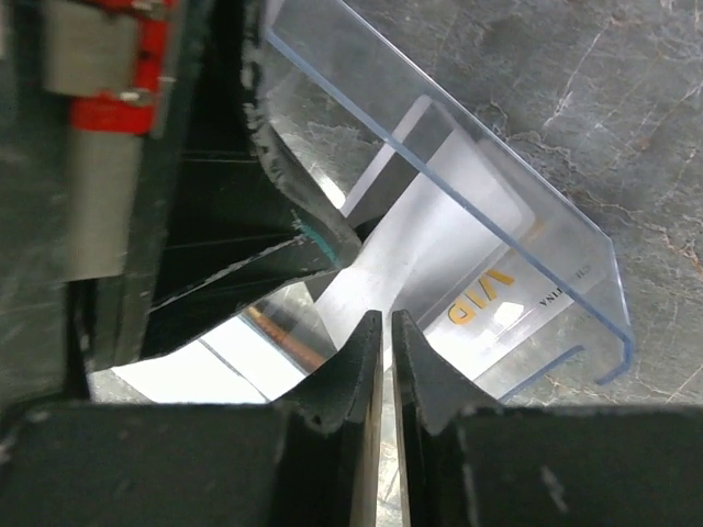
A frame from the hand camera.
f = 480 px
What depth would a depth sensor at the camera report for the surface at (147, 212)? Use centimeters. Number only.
6.8

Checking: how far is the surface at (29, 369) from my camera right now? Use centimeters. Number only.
8.1

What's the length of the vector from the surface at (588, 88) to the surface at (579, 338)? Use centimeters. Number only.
8.5

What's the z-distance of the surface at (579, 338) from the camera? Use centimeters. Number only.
16.3

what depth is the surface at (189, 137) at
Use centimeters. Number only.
8.4

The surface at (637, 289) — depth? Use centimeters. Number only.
14.8

